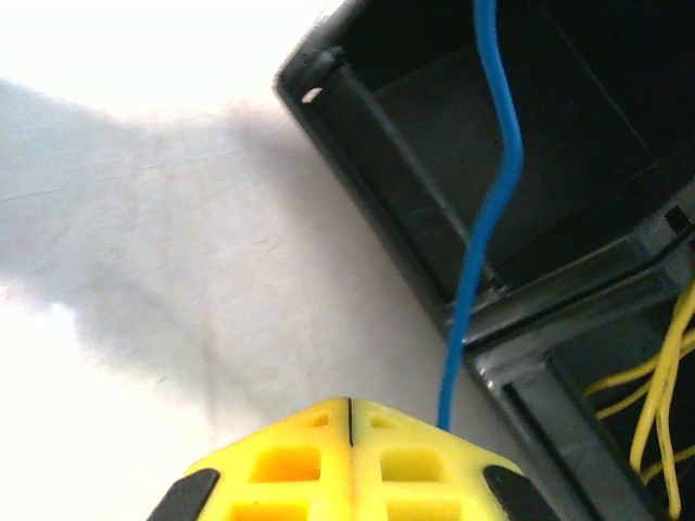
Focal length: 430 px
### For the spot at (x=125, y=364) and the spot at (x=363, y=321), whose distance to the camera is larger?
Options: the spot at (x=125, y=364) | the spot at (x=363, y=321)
the spot at (x=363, y=321)

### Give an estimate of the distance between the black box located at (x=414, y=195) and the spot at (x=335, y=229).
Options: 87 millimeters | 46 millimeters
46 millimeters

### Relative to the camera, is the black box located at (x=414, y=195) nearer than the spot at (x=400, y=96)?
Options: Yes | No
Yes

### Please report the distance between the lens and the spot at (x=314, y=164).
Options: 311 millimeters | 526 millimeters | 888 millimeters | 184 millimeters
184 millimeters

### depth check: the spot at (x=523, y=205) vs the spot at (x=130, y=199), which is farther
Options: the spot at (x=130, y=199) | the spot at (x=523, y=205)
the spot at (x=523, y=205)

